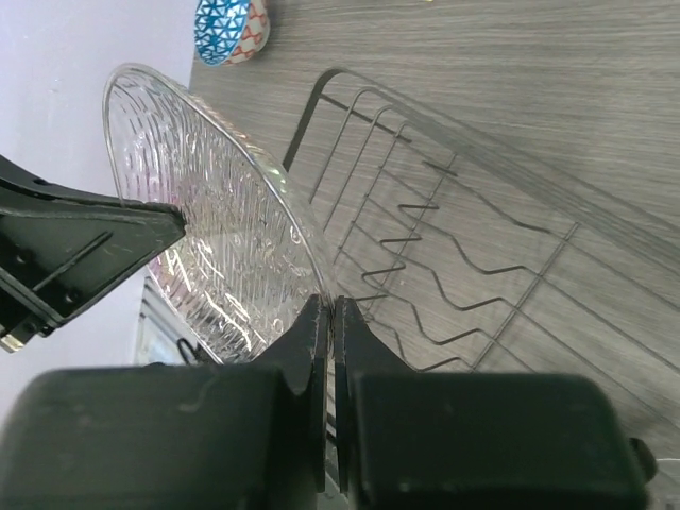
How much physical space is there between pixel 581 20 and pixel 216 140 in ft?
0.925

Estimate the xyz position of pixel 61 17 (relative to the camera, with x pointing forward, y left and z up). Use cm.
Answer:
(53.3, 36.3, 30.7)

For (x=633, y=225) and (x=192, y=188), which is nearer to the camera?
(x=192, y=188)

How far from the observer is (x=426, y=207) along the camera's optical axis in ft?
1.237

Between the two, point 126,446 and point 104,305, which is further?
point 104,305

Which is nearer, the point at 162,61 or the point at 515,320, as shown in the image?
the point at 515,320

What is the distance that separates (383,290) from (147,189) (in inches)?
9.94

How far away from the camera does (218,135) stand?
15.9 centimetres

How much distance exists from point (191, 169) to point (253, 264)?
0.051 metres

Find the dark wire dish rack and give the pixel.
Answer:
(457, 243)

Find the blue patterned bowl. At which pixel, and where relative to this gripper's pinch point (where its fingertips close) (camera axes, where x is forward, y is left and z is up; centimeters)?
(228, 24), offset (38.8, 14.4, 31.7)

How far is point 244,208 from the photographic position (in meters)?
0.171

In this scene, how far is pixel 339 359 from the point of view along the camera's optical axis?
0.286 feet

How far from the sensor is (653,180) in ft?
0.875

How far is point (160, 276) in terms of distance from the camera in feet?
0.741

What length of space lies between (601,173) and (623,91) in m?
0.055

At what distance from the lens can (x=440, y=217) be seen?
1.210 ft

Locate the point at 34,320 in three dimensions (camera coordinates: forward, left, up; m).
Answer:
(0.213, 0.159, -0.034)

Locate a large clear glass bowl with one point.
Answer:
(203, 211)

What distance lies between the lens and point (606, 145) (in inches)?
11.17
